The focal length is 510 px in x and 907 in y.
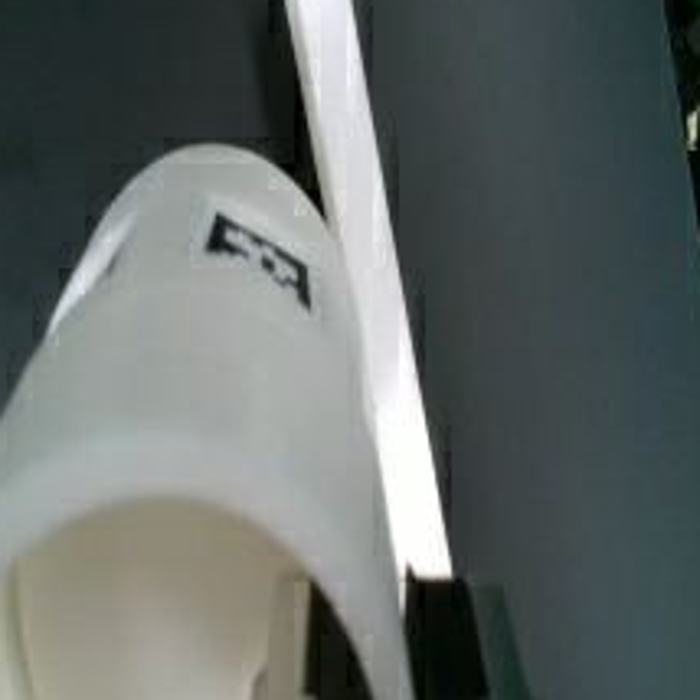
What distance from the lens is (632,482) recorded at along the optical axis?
261 millimetres

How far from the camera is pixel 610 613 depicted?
0.260 m

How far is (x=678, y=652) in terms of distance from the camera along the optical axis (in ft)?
0.878

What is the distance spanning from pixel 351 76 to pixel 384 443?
0.083 m

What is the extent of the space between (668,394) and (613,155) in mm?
74

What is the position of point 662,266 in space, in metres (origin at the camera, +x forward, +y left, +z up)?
(0.260, -0.157, 0.024)

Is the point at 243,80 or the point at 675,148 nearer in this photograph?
the point at 243,80

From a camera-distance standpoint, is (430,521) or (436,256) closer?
(430,521)

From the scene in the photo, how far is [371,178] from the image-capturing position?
203 millimetres

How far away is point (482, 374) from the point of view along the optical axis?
0.807 ft

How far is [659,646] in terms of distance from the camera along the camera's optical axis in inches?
10.46

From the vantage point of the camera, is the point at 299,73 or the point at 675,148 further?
the point at 675,148

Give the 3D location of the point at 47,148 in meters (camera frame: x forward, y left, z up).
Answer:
(0.212, 0.124, 0.046)

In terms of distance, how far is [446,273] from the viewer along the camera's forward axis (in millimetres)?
242

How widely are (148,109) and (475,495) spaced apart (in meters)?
0.176

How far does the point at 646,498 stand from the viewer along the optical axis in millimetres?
262

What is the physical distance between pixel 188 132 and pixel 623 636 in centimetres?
25.0

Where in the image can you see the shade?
(178, 407)
